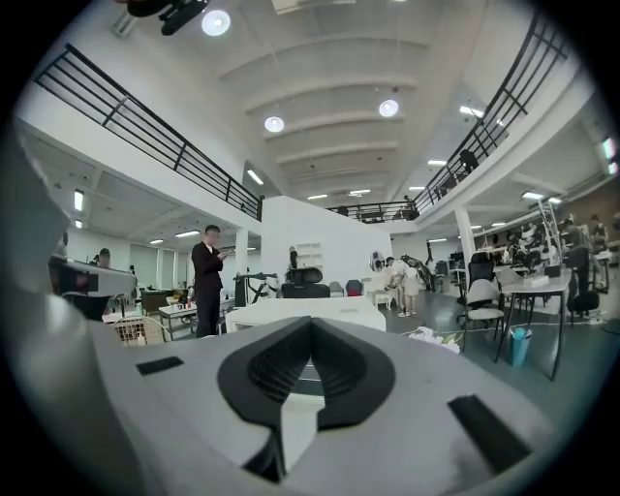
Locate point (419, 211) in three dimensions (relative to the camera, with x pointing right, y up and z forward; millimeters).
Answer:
(4823, 1367, 5379)

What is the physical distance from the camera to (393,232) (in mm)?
5314

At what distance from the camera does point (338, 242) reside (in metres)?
4.175

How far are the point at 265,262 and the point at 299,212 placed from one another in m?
1.929

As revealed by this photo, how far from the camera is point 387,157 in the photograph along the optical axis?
5.885 metres

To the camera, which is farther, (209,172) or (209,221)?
(209,221)

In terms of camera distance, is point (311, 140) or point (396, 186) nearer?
point (311, 140)

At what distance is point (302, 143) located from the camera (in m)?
5.479

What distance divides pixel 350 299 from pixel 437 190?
582.6 centimetres

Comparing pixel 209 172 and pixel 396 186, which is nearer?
pixel 209 172

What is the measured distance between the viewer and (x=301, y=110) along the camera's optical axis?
405.0 cm

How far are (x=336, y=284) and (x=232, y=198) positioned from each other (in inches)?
150.30

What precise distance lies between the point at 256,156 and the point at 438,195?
22.097 feet

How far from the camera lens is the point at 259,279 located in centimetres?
324.5

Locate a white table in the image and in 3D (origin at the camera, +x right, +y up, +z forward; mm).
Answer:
(301, 312), at (-22, -199, 391)

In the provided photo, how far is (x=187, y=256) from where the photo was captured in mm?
6588

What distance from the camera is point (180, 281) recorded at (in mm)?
6062

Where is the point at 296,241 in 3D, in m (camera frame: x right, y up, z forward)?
(-0.384, 0.039, 4.407)
